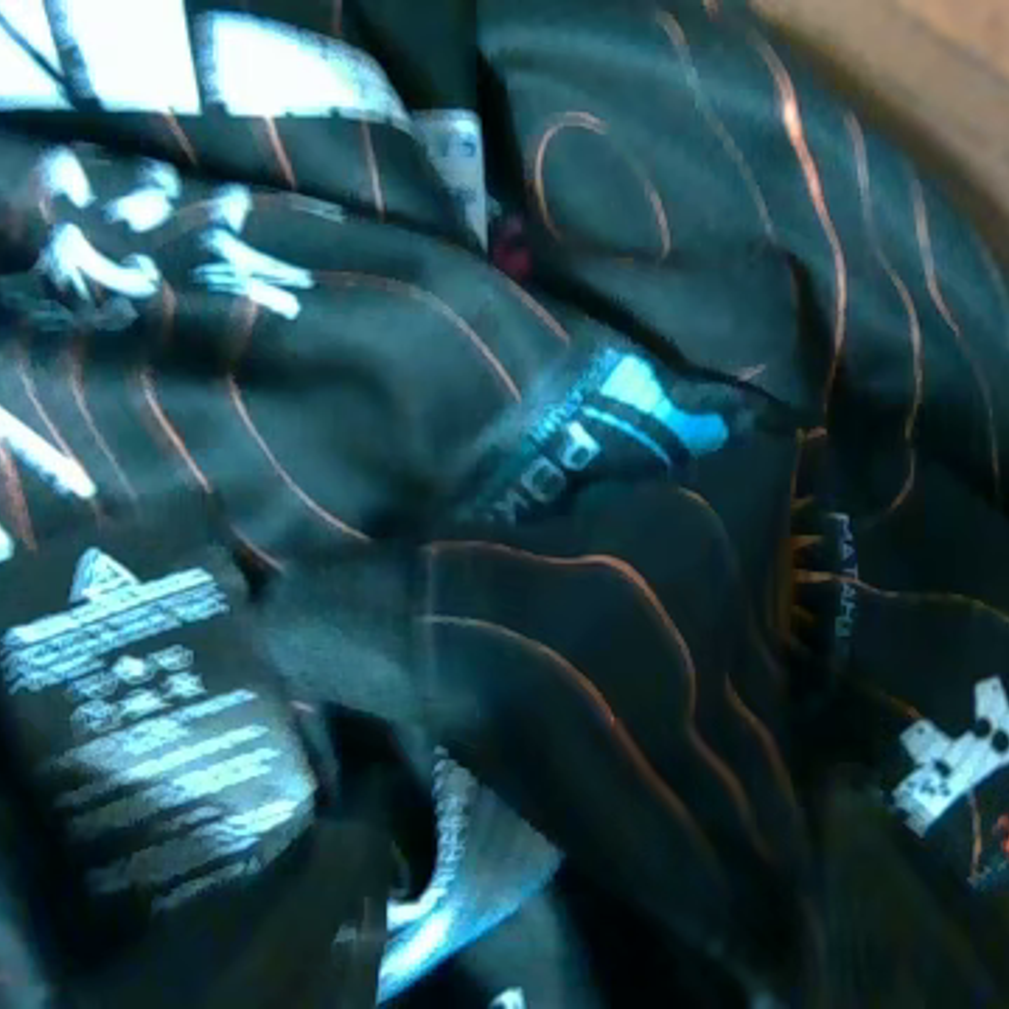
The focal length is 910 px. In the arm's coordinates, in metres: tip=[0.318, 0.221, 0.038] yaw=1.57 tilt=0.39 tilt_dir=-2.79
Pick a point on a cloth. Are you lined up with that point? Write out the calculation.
Cloth: pixel (472, 584)
Where the gripper would land: (619, 780)
Error right in the picture ≈ -0.020 m
Error up in the picture ≈ 0.023 m
Picture right, in the arm's axes = (cos(yaw), sin(yaw)) = (cos(1.57), sin(1.57)) = (0.001, 1.000)
Picture up, in the arm's axes = (-sin(yaw), cos(yaw)) = (-1.000, 0.001)
Move = error right × picture right + error up × picture up = -0.020 × (0.001, 1.000) + 0.023 × (-1.000, 0.001) = (-0.023, -0.020) m
New position = tip + move = (0.318, 0.221) + (-0.023, -0.020) = (0.295, 0.201) m
Distance to move = √((-0.023)² + (-0.020)²) = 0.030 m
Lined up (within 0.02 m)? 0.030 ≥ 0.02, so no
